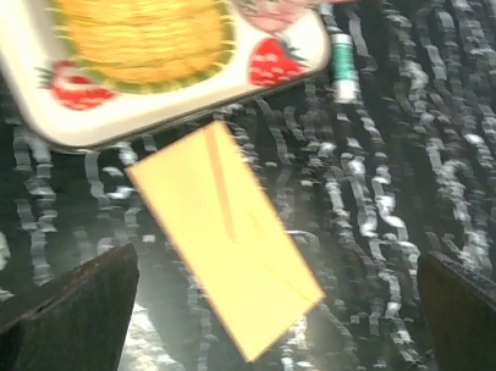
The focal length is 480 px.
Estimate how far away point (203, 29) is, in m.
0.469
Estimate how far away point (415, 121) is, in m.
0.654
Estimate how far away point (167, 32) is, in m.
0.459
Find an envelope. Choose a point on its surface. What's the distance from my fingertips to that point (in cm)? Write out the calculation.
Where the fingertips would meet: pixel (279, 259), depth ~ 14.9 cm
Envelope: pixel (198, 186), depth ~ 46.4 cm
Forward = object depth - fingertip depth = 46.4 - 14.9 = 31.5 cm
Right of the fingertips ~ -8.2 cm
Down from the fingertips ~ -3.0 cm
Total distance = sqrt(forward**2 + right**2 + down**2) = sqrt(31.5**2 + (-8.2)**2 + (-3.0)**2) = 32.7 cm
